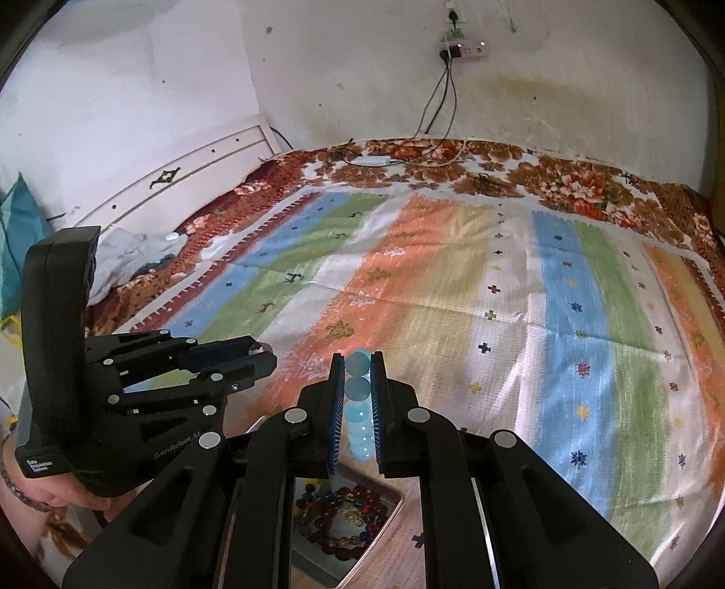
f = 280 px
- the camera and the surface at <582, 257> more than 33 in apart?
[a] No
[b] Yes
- a
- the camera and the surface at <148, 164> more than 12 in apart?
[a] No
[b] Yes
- b
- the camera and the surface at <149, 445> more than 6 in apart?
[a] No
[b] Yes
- a
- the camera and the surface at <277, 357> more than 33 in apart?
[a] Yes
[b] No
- b
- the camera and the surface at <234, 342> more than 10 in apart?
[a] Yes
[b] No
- b
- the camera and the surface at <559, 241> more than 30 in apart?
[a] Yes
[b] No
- b
